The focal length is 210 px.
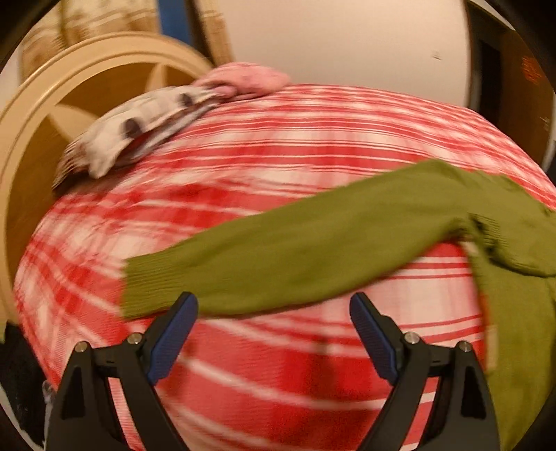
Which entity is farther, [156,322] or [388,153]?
[388,153]

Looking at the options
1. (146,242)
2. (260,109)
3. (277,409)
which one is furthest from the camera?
(260,109)

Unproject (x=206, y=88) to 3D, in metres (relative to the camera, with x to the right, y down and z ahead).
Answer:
(-0.301, -0.689, 0.783)

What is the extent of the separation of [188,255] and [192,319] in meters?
0.098

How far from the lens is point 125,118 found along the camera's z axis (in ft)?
1.187

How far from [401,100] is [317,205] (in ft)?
3.002

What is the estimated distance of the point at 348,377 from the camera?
0.111 meters

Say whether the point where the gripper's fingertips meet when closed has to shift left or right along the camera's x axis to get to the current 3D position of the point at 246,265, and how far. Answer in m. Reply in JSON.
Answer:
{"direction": "left", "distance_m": 0.022}

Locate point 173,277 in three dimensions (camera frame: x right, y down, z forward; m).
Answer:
(-0.090, 0.037, 0.177)

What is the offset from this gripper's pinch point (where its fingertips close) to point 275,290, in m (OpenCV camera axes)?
(0.003, 0.007, 0.029)

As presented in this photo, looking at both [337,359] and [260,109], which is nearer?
[337,359]

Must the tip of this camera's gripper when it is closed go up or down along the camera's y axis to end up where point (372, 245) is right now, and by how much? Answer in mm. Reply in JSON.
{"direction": "up", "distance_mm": 27}

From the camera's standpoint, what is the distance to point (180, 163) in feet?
1.247

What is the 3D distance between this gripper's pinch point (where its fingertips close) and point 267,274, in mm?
40

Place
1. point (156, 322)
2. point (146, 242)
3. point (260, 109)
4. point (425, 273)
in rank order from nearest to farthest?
point (156, 322) < point (425, 273) < point (146, 242) < point (260, 109)

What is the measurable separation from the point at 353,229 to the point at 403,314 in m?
0.090

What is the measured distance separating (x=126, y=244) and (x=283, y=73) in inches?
50.90

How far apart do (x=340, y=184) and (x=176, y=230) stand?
20.7 cm

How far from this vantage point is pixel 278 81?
0.888 m

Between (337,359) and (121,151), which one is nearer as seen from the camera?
(337,359)

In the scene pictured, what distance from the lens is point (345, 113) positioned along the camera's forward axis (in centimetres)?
48.3

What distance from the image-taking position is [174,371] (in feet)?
0.410

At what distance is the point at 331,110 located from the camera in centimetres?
50.5

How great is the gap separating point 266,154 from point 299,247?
21.7cm

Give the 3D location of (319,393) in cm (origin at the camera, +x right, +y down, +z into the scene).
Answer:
(3.1, 10.1, 10.7)

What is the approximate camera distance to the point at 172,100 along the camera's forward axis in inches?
20.04

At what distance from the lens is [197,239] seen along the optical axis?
0.682 feet
